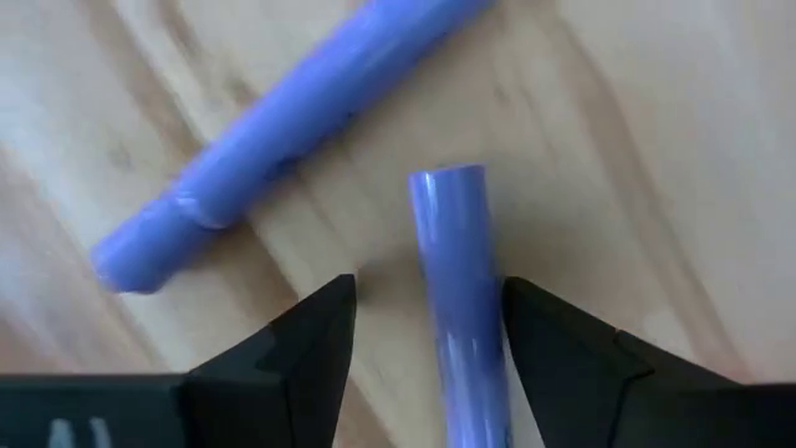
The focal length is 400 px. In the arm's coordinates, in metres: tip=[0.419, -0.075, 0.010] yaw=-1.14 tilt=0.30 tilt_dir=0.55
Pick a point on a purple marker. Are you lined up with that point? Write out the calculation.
Purple marker: at (459, 299)
Where the gripper would land: (437, 297)
Gap right in the picture ~ 0.005 m
Gap up in the picture ~ 0.002 m
Picture right, in the arm's axes = (cos(yaw), sin(yaw)) = (cos(-1.14), sin(-1.14)) = (0.418, -0.909)
Picture up, in the arm's axes = (-sin(yaw), cos(yaw)) = (0.909, 0.418)
Move = gap right * picture right + gap up * picture up = 0.005 * (0.418, -0.909) + 0.002 * (0.909, 0.418) = (0.004, -0.004) m
New position = tip + move = (0.419, -0.075) + (0.004, -0.004) = (0.423, -0.079) m
Distance to move = sqrt(0.004**2 + (-0.004)**2) = 0.006 m
Lined up (within 0.02 m)? 0.006 < 0.02, so yes
